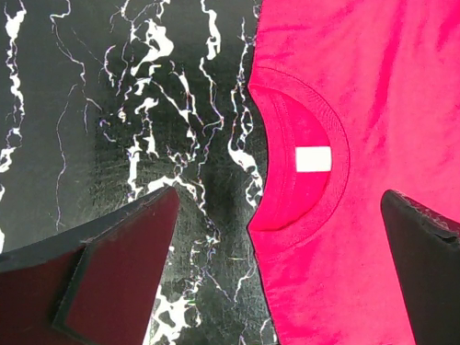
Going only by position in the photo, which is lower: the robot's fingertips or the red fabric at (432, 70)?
the robot's fingertips
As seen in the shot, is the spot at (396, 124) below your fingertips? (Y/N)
N
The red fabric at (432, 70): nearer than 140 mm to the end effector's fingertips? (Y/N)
N
